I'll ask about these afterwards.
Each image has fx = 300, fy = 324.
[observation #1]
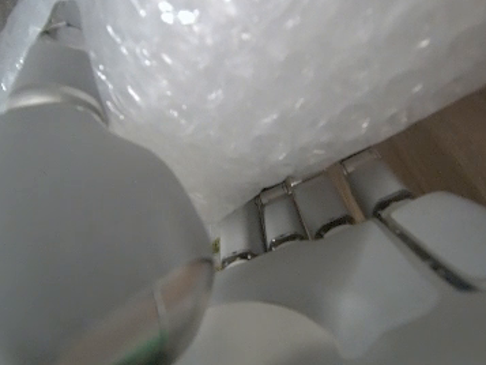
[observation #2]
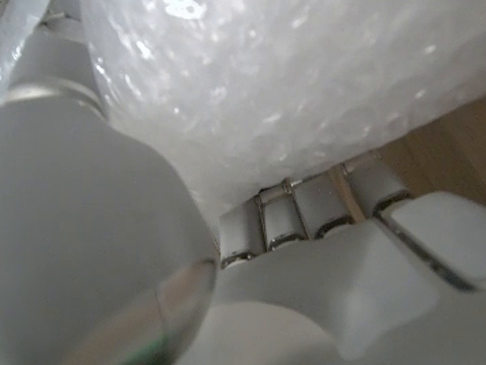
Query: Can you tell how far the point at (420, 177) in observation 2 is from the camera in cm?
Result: 21.8 cm.
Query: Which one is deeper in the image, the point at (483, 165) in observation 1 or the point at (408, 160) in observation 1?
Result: The point at (408, 160) in observation 1.
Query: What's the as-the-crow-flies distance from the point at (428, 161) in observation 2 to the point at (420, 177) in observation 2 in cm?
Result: 1.2 cm.
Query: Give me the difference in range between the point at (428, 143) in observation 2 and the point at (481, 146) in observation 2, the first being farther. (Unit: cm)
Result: 3.6 cm.
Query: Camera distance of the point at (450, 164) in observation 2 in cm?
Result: 19.6 cm.
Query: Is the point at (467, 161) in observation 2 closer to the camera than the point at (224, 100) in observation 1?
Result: No.
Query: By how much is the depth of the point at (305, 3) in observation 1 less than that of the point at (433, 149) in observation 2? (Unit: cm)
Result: 14.4 cm.
